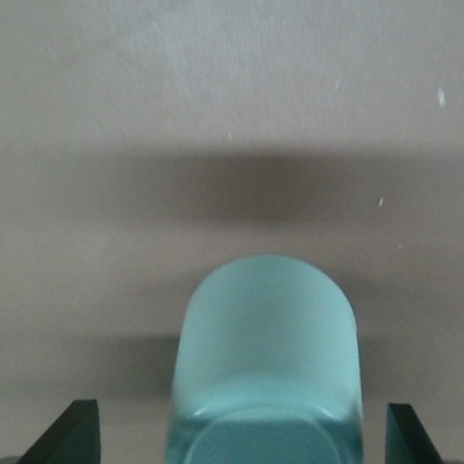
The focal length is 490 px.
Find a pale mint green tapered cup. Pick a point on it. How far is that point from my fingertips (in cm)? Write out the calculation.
Where the fingertips would meet: pixel (248, 415), depth ≈ 16.4 cm
Pale mint green tapered cup: pixel (265, 436), depth ≈ 12.6 cm
Ahead = object depth - fingertip depth = 12.6 - 16.4 = -3.8 cm
Right of the fingertips ≈ 0.7 cm
Down from the fingertips ≈ -0.8 cm
Total distance = √(ahead² + right² + down²) = √((-3.8)² + 0.7² + (-0.8)²) = 3.9 cm
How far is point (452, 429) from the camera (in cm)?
22.5
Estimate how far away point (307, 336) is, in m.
0.156
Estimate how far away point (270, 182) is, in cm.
19.5
